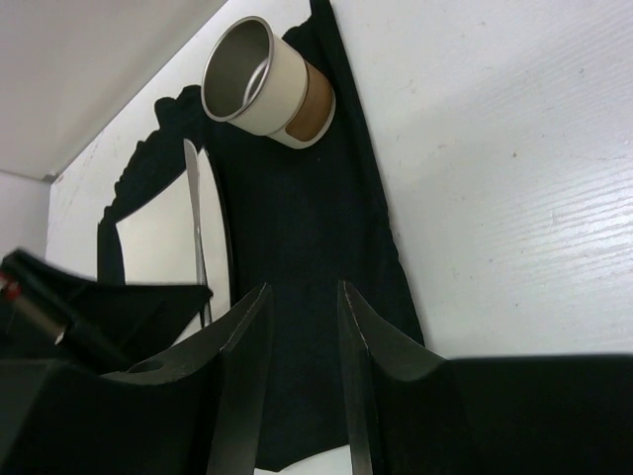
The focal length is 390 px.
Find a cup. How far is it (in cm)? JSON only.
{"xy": [260, 88], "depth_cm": 25.6}
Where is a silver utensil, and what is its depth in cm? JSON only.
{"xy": [190, 148], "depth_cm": 39.6}
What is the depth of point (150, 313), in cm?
24.5
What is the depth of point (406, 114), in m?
0.28
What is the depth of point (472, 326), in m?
0.23
